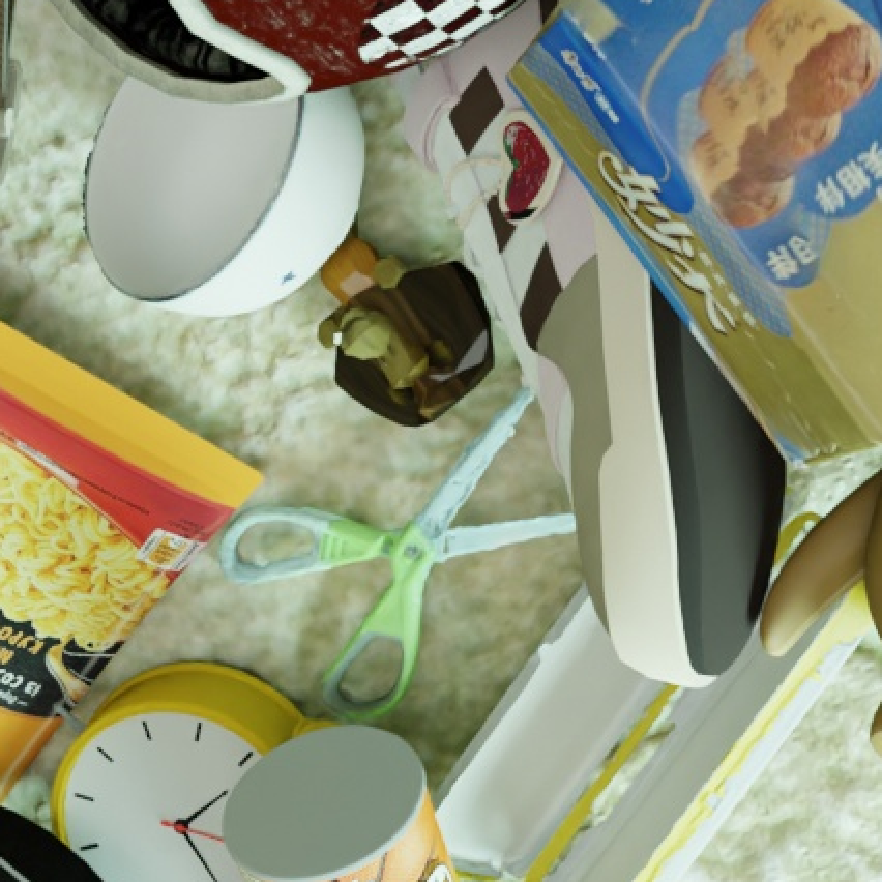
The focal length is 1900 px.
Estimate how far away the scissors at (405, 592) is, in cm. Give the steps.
Opposite edges: (219, 541), (532, 403)
True span across the view ≈ 13.3 cm
Apparent span = √((532 - 219)² + (541 - 403)²) = 342 px
Depth = focal length · true span / apparent span = 1900 · 13.3 / 342 = 73.9 cm
